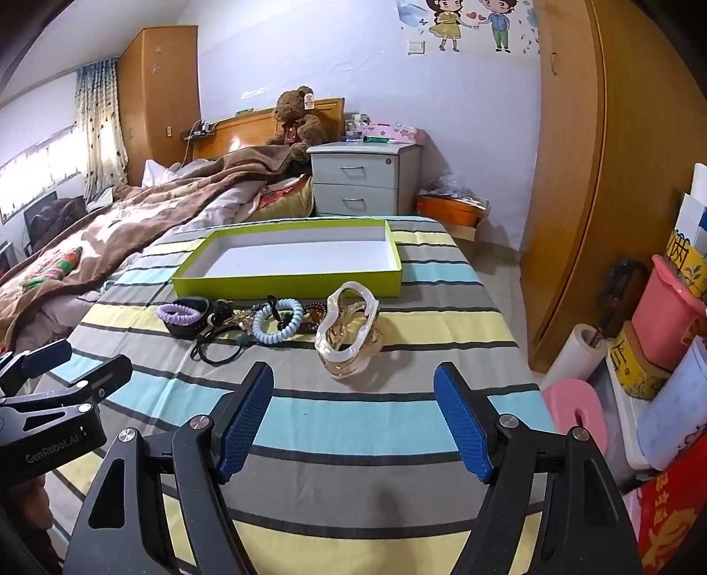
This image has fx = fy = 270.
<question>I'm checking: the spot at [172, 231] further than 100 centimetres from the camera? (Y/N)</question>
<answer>N</answer>
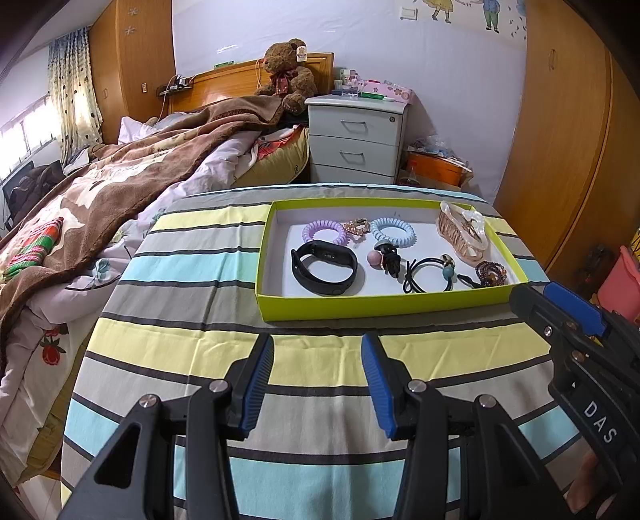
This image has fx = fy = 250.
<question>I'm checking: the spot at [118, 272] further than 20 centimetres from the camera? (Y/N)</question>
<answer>Y</answer>
